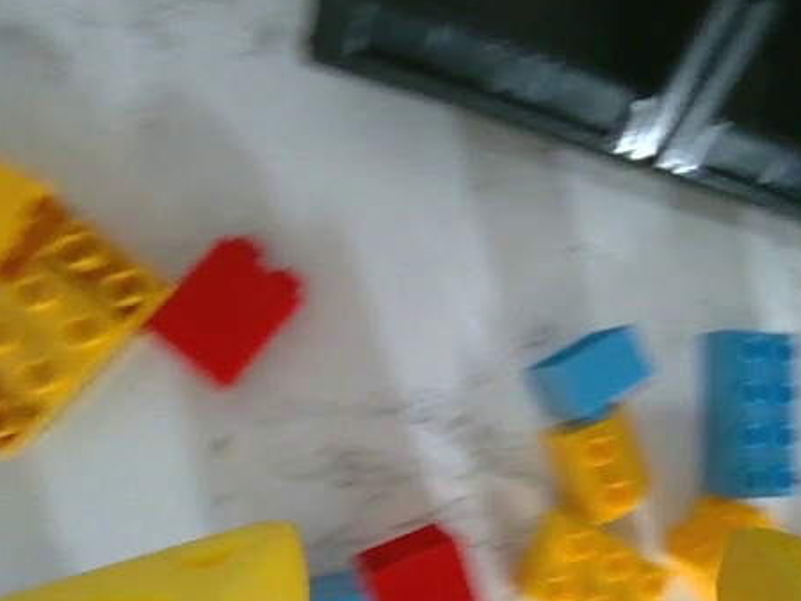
Q1. If the blue brick at (577,383) and the red lego at (230,304) are sorted by x with reverse=True, which ends up last, the blue brick at (577,383) or the red lego at (230,304)?
[A] the blue brick
[B] the red lego
A1. B

Q2. If I put my fingers on the right side of the yellow studded plastic brick at (582,571), from the camera's view, are they between the yellow studded plastic brick at (582,571) and the red lego at (230,304)?
[A] no
[B] yes
A2. A

